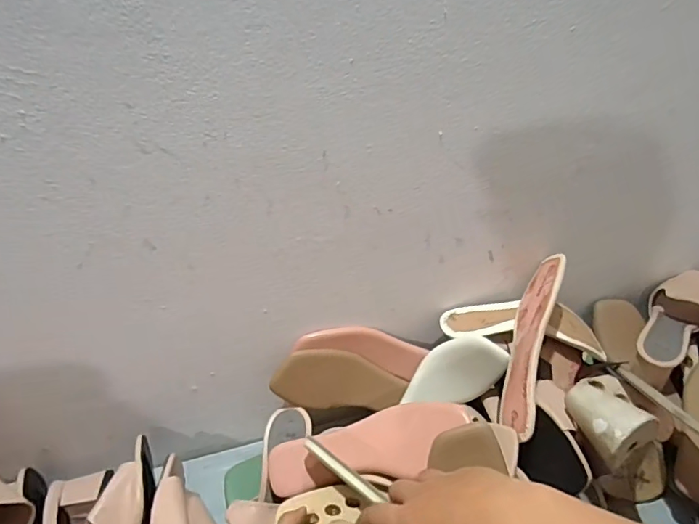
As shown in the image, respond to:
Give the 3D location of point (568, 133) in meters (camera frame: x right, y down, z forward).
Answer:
(0.254, -0.148, 0.566)

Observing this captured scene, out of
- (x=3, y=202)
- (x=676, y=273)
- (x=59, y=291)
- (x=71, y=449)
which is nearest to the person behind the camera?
(x=3, y=202)

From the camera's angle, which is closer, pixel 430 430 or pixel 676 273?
pixel 430 430

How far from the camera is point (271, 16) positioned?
428mm

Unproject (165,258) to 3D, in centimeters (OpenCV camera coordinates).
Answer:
(-18.6, -0.3, 52.6)

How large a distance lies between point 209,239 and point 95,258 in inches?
4.21

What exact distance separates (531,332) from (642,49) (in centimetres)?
33.1

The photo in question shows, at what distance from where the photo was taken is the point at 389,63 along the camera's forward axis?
47.3cm

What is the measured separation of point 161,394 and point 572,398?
480 millimetres

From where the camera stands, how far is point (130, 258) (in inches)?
20.25

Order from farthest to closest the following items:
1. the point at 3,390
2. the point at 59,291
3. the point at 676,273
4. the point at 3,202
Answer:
the point at 676,273
the point at 3,390
the point at 59,291
the point at 3,202

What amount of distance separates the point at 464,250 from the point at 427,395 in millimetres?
193

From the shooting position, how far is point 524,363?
0.564 metres

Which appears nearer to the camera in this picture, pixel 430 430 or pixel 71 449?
pixel 430 430

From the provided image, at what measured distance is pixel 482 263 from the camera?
0.647 m

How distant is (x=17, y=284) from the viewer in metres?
0.507

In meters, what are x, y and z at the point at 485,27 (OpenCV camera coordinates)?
(0.131, -0.224, 0.474)

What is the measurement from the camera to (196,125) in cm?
46.3

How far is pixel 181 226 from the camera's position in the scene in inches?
20.16

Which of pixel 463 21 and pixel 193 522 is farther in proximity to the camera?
pixel 193 522

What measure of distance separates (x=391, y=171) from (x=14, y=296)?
15.49 inches

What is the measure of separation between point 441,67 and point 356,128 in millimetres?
102

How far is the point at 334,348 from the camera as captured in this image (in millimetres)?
653
